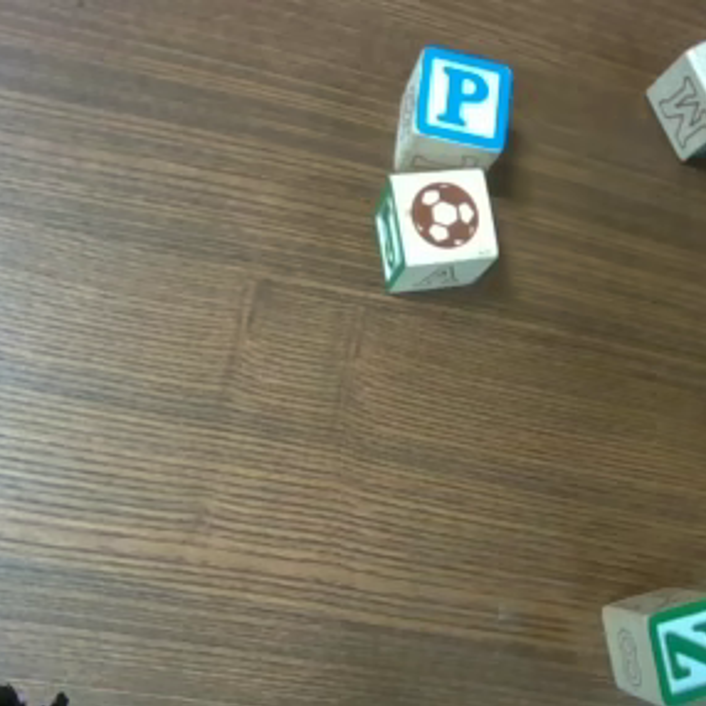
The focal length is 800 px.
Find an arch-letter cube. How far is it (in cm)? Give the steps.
Position in the image: (460, 85)
Opposite edges: (449, 166), (460, 55)
Size in the image = √((460 - 449)² + (166 - 55)²) = 112 px
True size ≈ 3.4 cm
Distance = focal length × true size / size in the image = 800 × 3.4 / 112 = 24.3 cm
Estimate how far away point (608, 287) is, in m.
0.29
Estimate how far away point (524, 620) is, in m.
0.27
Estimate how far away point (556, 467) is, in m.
0.28
